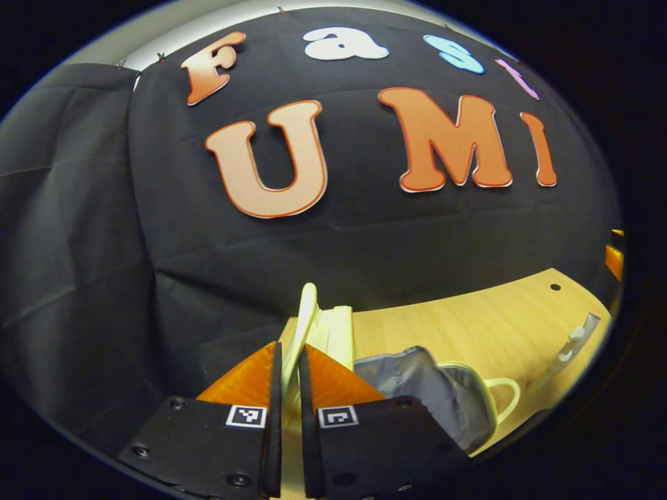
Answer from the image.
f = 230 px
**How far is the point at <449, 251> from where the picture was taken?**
0.582 m

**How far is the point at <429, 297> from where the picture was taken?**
0.645 m

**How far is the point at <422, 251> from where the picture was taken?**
0.586 m

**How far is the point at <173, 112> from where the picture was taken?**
0.433 m

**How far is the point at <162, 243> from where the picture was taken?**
0.562 m

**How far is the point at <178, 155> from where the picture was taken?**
0.492 m

